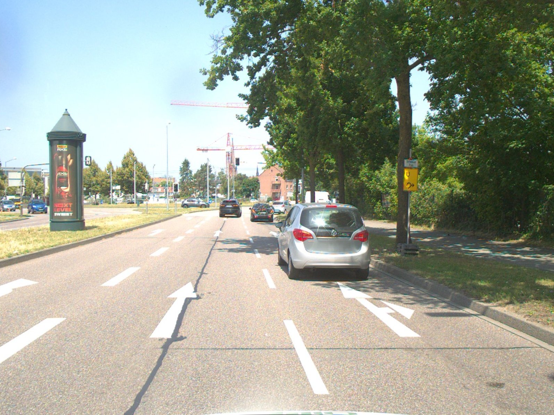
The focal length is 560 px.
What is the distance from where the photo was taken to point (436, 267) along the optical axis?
12.6 meters

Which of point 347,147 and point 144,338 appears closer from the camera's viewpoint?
point 144,338

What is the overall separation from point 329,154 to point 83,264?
16.0 meters

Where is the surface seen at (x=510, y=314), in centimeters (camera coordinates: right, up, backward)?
(319, -140, -761)

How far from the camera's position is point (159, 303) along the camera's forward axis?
28.4 feet

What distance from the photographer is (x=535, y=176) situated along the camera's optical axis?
1973cm

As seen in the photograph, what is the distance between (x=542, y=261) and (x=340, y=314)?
8165 mm

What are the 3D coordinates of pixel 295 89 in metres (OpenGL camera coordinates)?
(0.83, 4.98, -24.61)

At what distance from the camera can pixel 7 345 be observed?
19.7 ft

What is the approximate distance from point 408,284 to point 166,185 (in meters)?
54.7

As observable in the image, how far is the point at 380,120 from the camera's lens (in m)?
24.7

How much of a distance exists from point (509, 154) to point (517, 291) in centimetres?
1280

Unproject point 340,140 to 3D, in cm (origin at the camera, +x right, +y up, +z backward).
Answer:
(286, 288, -2499)

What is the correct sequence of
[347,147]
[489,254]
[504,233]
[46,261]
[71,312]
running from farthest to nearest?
[347,147] > [504,233] > [489,254] > [46,261] > [71,312]

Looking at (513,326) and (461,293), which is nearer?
(513,326)

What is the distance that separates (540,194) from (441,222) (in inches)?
325

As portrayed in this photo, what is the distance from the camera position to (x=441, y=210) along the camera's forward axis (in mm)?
27558

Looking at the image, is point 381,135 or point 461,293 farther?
point 381,135

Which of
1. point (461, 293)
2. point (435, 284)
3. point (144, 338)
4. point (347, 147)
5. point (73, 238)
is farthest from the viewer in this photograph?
point (347, 147)

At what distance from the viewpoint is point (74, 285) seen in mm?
10378

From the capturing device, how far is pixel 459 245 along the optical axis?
19452mm

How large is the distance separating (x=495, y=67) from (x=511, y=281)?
4464 mm

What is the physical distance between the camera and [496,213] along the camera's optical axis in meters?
21.5
